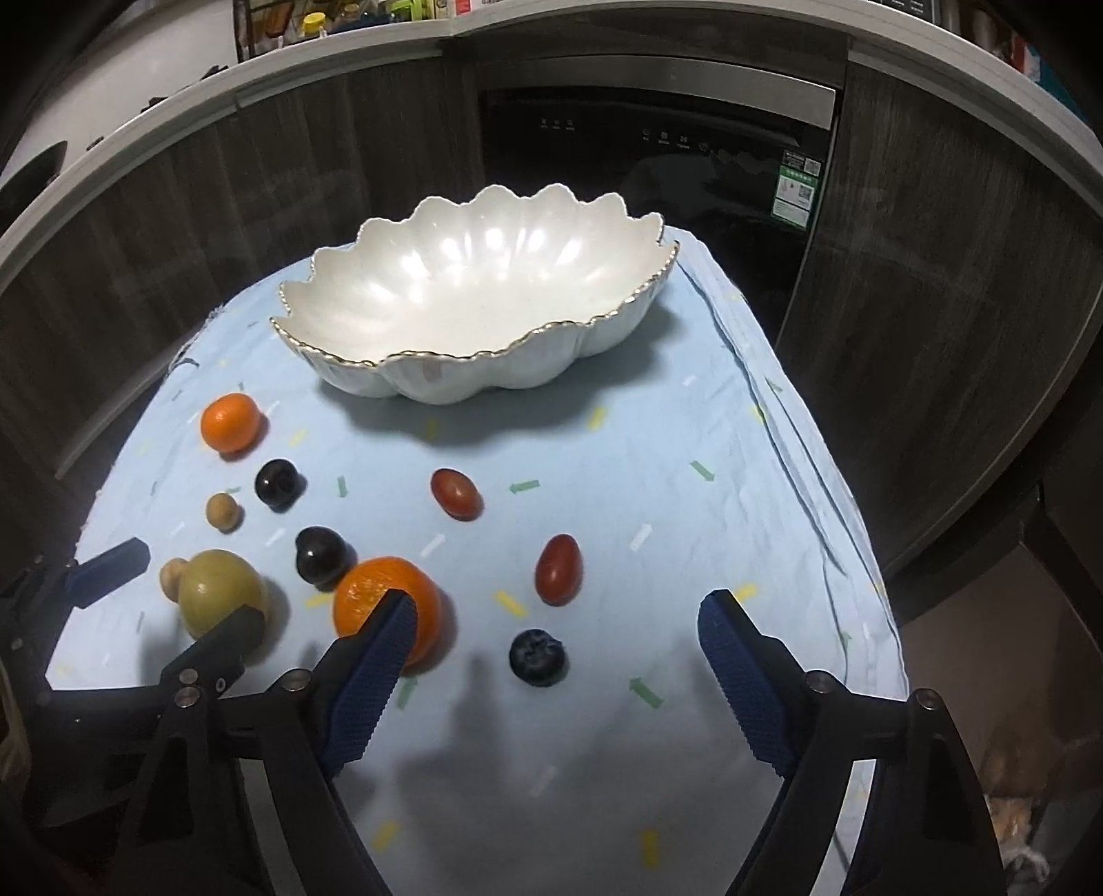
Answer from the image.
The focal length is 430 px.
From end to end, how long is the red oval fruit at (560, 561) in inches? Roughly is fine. approx. 1 inch
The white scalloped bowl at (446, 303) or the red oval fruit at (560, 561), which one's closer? the red oval fruit
